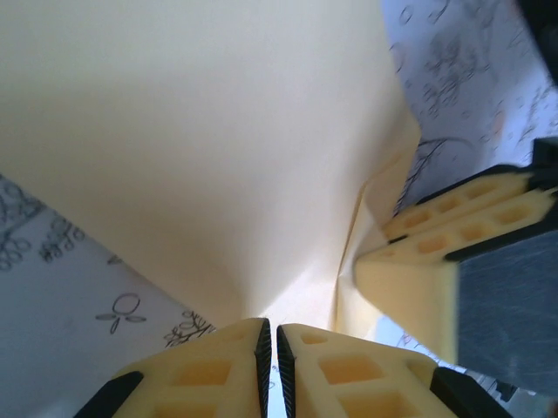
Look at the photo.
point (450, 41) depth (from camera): 12.8 cm
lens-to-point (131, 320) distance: 8.2 cm
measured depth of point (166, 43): 7.0 cm
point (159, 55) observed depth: 6.9 cm
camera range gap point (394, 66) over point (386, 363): 4.8 cm
